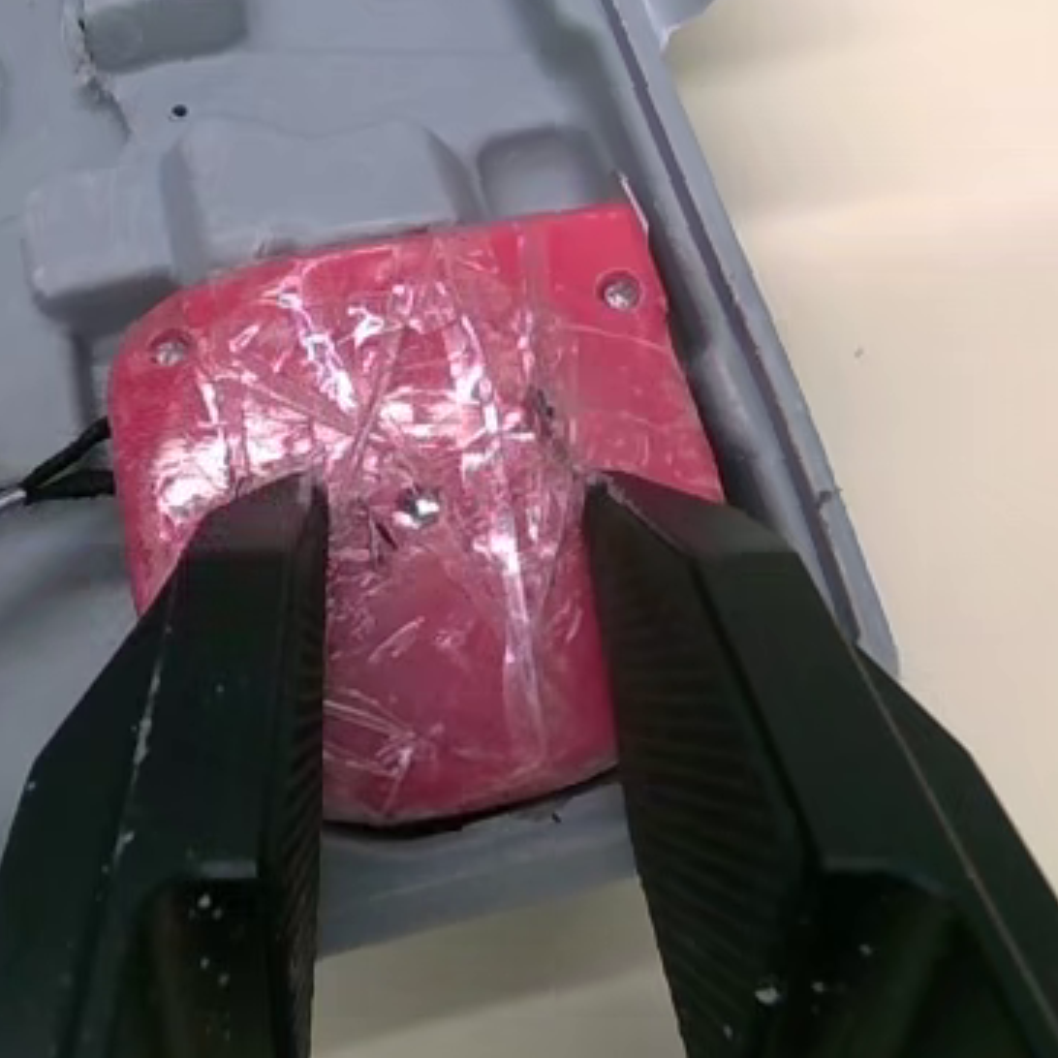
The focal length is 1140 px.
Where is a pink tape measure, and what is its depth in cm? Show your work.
Position in the image: (399, 385)
Opposite edges: (369, 243), (479, 808)
Apparent size = sqrt((479 - 369)**2 + (808 - 243)**2) = 576 px
Actual size ~ 5.5 cm
Depth = focal length * actual size / apparent size = 1140 * 5.5 / 576 = 10.9 cm
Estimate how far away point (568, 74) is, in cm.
13.4
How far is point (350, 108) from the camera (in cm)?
13.6
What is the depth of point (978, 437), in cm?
13.2
